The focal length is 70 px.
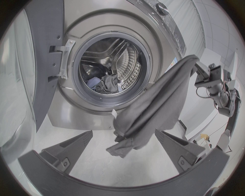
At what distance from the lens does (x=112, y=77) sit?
408mm

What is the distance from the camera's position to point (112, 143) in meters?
0.470

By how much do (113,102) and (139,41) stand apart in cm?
29.6

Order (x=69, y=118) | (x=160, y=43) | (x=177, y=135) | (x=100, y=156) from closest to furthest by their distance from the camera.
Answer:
(x=160, y=43) → (x=69, y=118) → (x=100, y=156) → (x=177, y=135)

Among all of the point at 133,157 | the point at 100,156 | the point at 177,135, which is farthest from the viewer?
the point at 177,135

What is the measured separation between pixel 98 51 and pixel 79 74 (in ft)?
0.923

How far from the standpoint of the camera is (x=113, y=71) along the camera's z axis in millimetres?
508

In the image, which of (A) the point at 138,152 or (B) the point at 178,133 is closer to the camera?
(A) the point at 138,152

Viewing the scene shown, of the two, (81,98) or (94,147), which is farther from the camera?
(94,147)

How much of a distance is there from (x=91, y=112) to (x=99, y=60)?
1.194ft

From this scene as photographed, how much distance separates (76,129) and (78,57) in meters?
0.460

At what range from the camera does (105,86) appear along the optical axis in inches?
15.62

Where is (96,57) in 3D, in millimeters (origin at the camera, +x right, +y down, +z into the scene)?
(-184, -282, 405)

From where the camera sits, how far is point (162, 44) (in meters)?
0.200

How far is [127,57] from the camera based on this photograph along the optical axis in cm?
50.1

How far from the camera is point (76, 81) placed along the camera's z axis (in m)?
0.206

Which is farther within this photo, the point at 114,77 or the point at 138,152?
the point at 138,152

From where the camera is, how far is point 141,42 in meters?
0.187

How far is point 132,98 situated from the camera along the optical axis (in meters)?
0.365

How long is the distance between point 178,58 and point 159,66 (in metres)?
0.152

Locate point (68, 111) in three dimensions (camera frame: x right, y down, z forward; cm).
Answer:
(-26.7, 7.0, 26.7)

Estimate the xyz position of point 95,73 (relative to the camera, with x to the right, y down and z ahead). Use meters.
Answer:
(-0.217, -0.192, 0.489)

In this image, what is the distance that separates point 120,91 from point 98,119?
217 mm
